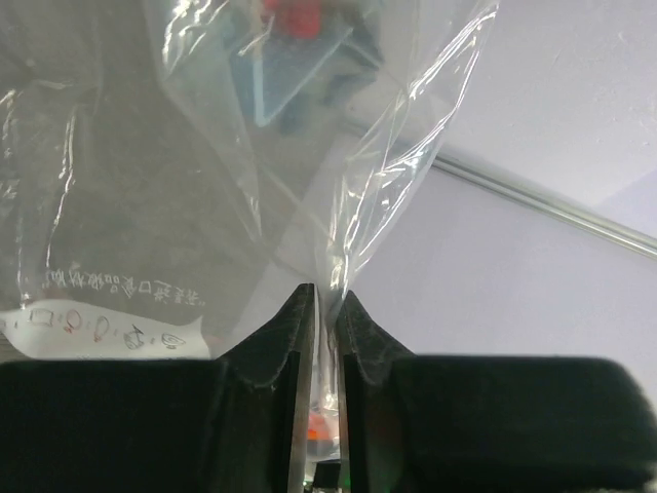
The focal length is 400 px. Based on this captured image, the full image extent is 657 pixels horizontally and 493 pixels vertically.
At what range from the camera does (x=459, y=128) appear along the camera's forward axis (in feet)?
2.700

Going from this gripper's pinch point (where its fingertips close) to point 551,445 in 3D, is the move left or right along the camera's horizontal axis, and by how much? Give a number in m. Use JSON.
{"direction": "right", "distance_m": 0.019}

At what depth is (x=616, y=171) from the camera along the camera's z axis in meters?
0.742

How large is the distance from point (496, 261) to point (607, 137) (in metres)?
0.318

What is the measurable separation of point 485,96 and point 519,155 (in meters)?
0.175

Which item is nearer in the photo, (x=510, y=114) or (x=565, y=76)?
(x=565, y=76)

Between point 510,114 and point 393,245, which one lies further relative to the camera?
point 393,245

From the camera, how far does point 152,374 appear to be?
3.4 cm

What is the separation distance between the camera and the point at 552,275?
873mm

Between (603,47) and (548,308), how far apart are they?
51.9 centimetres

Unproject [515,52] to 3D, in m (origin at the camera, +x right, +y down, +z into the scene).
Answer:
(0.284, -0.297, 0.605)

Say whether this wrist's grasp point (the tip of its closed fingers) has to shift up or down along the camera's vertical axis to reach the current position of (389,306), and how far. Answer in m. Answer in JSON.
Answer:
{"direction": "down", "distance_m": 0.107}

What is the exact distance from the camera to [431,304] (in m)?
0.861

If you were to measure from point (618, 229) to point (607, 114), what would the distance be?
36.6 cm

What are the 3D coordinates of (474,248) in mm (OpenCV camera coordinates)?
(324, -1, 892)

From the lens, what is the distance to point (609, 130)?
665mm

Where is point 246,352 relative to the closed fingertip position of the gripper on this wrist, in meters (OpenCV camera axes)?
(-0.015, 0.005, -0.065)

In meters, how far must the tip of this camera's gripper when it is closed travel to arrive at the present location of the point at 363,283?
0.733

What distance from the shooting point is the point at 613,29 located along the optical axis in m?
0.514

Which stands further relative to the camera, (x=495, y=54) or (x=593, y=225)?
(x=593, y=225)

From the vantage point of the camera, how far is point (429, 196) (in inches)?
36.48

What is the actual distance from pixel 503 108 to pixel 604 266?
0.442 m

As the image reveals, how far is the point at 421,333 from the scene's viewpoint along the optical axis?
33.28 inches

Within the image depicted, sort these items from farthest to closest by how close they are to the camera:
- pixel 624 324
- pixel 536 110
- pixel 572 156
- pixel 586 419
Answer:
pixel 624 324 > pixel 572 156 > pixel 536 110 > pixel 586 419

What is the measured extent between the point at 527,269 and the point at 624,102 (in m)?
0.384

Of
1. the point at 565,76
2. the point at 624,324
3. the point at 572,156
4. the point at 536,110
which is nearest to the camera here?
the point at 565,76

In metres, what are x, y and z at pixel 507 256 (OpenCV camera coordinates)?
(0.395, 0.017, 0.886)
